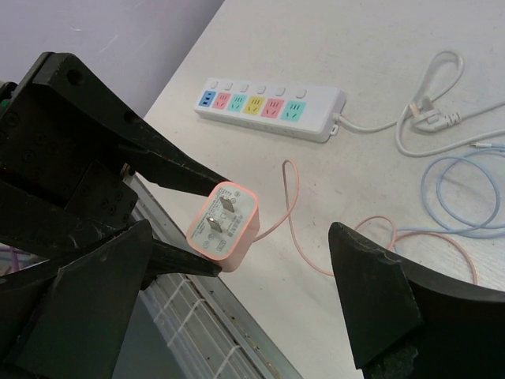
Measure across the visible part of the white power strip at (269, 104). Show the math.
Actual size ≈ 8.3 cm
Edge pixels: (267, 131), (271, 83)
Size in the image = √((271 − 267)² + (131 − 83)²) = 48 px
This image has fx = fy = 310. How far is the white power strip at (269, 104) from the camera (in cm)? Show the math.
Distance = focal length × actual size / size in the image = 310 × 8.3 / 48 = 53.6 cm
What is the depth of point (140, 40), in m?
0.730
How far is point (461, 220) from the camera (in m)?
0.330
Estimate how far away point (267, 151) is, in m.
0.517
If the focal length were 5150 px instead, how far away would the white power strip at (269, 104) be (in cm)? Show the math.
Distance = focal length × actual size / size in the image = 5150 × 8.3 / 48 = 890.5 cm
